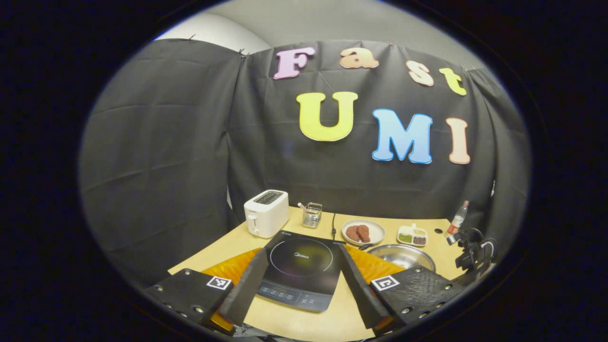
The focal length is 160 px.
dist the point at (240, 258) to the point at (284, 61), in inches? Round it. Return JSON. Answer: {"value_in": 47}
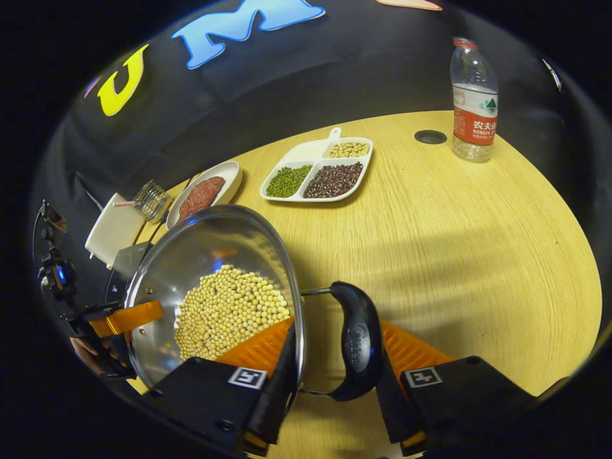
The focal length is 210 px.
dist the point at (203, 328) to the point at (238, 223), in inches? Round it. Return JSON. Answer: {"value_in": 6}
